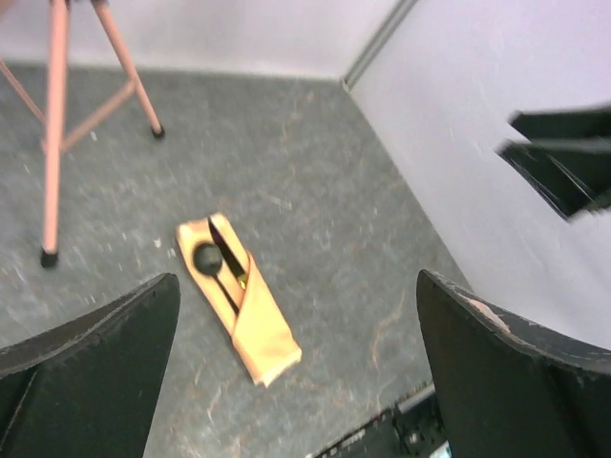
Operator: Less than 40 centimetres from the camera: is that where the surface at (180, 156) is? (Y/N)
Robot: N.
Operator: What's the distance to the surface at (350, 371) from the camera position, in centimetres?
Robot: 64 centimetres from the camera.
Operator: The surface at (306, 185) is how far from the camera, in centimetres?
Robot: The surface at (306, 185) sits about 80 centimetres away.
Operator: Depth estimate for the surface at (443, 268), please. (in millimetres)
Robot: Its depth is about 875 millimetres.
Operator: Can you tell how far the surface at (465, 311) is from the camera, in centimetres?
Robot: The camera is 11 centimetres from the surface at (465, 311).
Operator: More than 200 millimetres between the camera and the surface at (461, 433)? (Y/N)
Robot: N.
